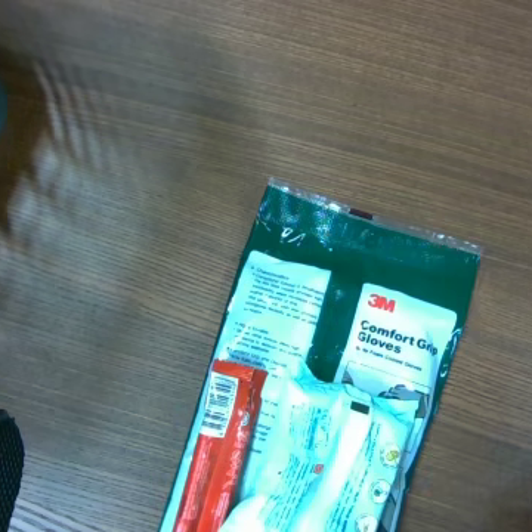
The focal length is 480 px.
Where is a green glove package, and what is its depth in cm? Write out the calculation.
Location: (352, 297)
Endpoints: (218, 345), (433, 414)
Size in the image = √((433 - 218)² + (414 - 345)²) = 226 px
Physical size ≈ 13.5 cm
Depth = focal length · physical size / size in the image = 480 · 13.5 / 226 = 28.7 cm
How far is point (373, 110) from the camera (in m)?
0.32
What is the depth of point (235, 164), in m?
0.31
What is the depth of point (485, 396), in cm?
29.1
